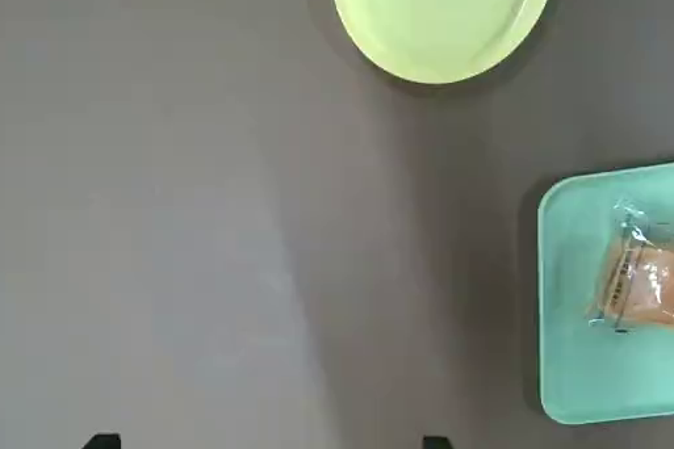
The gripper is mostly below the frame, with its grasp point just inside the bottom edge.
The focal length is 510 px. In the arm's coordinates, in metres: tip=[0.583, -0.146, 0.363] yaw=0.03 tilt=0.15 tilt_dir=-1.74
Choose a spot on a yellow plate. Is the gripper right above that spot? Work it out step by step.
Yellow plate: pixel (432, 19)
Going straight down, the gripper lands at: (309, 231)
Gap right in the picture ≈ 0.109 m
Gap up in the picture ≈ 0.191 m
Picture right, in the arm's axes = (cos(yaw), sin(yaw)) = (cos(0.03), sin(0.03)) = (1.000, 0.030)
Picture up, in the arm's axes = (-sin(yaw), cos(yaw)) = (-0.030, 1.000)
Move = gap right × picture right + gap up × picture up = 0.109 × (1.000, 0.030) + 0.191 × (-0.030, 1.000) = (0.103, 0.194) m
Target = tip + move = (0.583, -0.146) + (0.103, 0.194) = (0.686, 0.048) m
Distance to move = √(0.103² + 0.194²) = 0.220 m
Lined up (within 0.02 m)? 0.220 ≥ 0.02, so no
